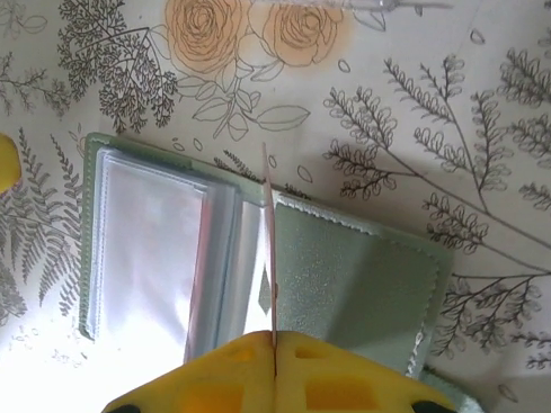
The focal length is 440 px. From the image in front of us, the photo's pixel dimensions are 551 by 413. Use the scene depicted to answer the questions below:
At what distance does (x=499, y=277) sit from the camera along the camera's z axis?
0.12m

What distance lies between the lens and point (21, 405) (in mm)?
292

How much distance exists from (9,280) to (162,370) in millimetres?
144

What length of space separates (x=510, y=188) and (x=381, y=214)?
1.44 inches

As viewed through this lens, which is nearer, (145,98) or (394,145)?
(394,145)

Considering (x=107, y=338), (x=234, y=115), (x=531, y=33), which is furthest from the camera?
(x=107, y=338)

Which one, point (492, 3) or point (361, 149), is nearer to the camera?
point (492, 3)

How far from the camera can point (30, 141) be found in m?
0.23

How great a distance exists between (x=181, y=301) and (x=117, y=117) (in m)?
0.09

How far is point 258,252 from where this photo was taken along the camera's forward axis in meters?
0.16

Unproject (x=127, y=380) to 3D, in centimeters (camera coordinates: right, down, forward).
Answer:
(-7.4, 8.8, 22.3)

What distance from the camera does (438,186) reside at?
126 millimetres

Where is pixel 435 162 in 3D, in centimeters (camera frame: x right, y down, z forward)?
(4.5, -1.3, 12.5)

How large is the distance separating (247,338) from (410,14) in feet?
0.32

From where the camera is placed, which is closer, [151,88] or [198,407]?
[198,407]

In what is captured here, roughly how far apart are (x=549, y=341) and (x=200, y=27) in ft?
0.49

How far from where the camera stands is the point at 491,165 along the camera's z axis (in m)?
0.12

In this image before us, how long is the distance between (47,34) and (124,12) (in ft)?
0.19

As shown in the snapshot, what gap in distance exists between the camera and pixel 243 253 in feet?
0.52

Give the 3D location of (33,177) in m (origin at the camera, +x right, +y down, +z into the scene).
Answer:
(-0.133, -0.016, 0.237)

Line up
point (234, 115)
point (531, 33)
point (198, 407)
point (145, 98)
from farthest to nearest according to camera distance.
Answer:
point (145, 98) > point (234, 115) > point (531, 33) > point (198, 407)

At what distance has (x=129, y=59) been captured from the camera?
0.18 meters

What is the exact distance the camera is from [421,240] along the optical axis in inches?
5.09
